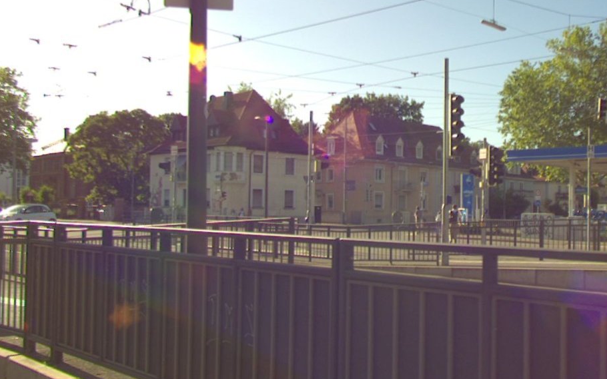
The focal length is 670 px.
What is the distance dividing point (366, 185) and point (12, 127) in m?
39.1

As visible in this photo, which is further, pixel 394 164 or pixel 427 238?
pixel 394 164

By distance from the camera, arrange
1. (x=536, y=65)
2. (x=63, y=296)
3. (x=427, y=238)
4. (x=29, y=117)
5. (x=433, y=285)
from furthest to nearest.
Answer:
(x=29, y=117) → (x=536, y=65) → (x=427, y=238) → (x=433, y=285) → (x=63, y=296)

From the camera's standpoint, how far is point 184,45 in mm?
3839

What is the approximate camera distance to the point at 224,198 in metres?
64.2

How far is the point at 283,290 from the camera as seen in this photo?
1193 centimetres

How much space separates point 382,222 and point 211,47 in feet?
247

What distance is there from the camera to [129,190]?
257 feet

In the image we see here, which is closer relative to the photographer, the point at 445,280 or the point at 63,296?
the point at 63,296

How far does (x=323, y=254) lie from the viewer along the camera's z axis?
21140 millimetres

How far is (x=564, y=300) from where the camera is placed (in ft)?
33.7

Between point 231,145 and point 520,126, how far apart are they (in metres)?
26.8

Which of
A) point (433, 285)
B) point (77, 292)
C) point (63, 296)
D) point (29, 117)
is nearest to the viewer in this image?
point (63, 296)

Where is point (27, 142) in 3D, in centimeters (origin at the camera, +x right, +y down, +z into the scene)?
(-3109, -525, 8024)

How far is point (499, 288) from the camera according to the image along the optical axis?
1198 cm

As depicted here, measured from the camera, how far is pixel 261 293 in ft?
37.5

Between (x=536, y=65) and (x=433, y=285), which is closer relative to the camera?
(x=433, y=285)

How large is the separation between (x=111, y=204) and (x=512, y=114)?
4791cm

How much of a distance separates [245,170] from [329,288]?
5394 centimetres

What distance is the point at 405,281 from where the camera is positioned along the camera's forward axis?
1340cm

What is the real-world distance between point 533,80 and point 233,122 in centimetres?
2987

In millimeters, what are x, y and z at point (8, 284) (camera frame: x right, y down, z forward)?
(-5102, 1621, 12361)

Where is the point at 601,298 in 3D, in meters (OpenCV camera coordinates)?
(5.01, 1.77, 10.68)
